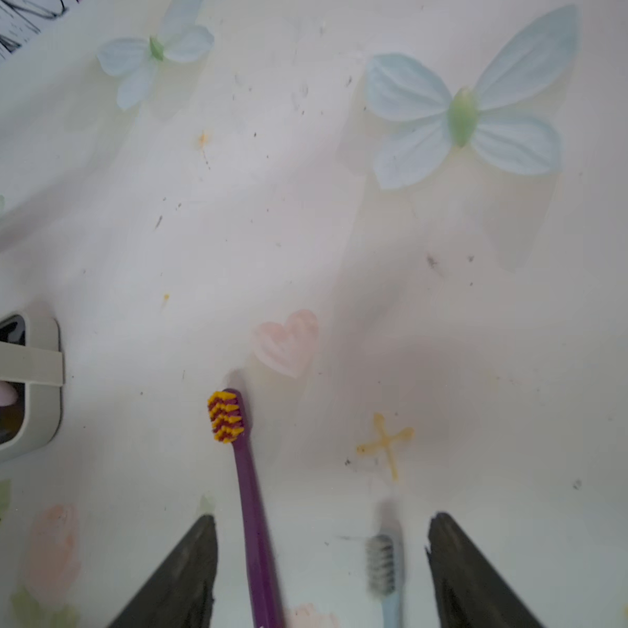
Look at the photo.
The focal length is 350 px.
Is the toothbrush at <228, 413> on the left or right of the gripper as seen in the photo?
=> left
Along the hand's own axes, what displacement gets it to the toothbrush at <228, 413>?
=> left 4.6 centimetres, down 2.1 centimetres, forward 7.0 centimetres
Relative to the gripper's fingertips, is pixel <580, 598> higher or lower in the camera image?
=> lower
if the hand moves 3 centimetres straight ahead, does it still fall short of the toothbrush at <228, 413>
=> yes
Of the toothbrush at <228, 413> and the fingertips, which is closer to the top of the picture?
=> the toothbrush at <228, 413>
